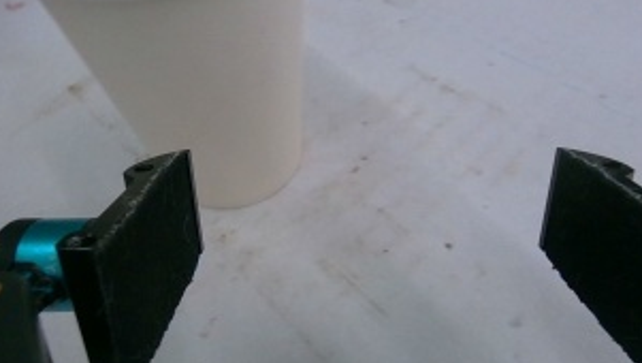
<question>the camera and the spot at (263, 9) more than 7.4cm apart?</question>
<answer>Yep</answer>
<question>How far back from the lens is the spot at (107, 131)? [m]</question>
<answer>Approx. 0.198m</answer>
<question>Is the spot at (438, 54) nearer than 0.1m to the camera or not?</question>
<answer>Nope</answer>
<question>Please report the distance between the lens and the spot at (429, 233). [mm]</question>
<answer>Approx. 158mm</answer>
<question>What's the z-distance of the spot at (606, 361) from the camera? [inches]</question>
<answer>Approx. 5.0in</answer>
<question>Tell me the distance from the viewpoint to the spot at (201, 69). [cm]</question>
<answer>Approx. 11.6cm</answer>
